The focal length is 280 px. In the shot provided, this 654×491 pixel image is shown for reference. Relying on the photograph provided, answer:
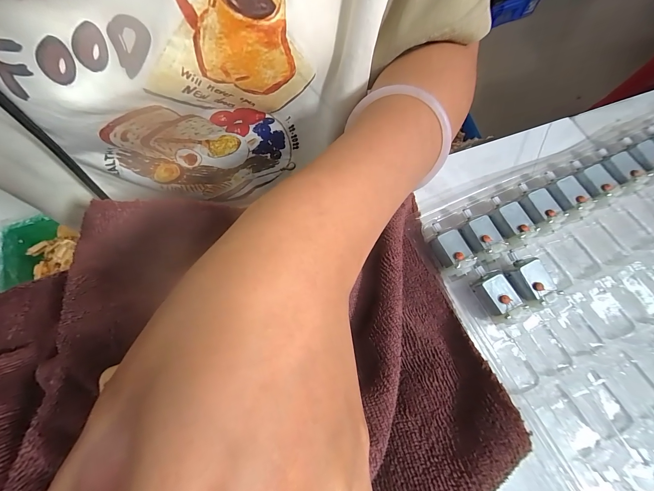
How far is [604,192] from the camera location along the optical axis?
0.576 ft

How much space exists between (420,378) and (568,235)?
0.135 m

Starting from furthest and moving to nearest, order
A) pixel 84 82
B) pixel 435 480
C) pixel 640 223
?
pixel 640 223 > pixel 84 82 > pixel 435 480

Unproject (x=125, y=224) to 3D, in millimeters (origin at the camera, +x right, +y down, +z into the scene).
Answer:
(-115, -12, 159)

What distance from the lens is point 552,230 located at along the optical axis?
7.01 inches

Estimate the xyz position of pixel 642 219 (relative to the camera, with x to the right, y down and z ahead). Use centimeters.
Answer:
(20.5, -1.7, 18.2)

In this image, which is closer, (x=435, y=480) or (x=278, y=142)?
(x=435, y=480)

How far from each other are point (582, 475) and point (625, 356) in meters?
0.068

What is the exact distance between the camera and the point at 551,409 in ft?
0.483

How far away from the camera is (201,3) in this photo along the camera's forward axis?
13.2 cm

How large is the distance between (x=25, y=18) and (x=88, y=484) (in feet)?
0.586

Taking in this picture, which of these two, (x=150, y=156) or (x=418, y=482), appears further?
(x=150, y=156)

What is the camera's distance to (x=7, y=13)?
11.7 cm

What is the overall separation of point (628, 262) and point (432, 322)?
0.428ft

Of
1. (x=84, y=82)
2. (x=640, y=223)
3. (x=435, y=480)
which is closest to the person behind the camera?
(x=435, y=480)

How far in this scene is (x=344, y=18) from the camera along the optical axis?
0.173m

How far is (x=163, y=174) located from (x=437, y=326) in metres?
0.236

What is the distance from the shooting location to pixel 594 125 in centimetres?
21.4

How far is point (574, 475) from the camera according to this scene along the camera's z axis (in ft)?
0.452

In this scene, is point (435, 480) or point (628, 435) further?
point (628, 435)

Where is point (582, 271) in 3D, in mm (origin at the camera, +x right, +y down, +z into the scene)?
(157, 16, 172)

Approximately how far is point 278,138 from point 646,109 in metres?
0.286

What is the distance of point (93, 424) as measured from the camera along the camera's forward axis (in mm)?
72
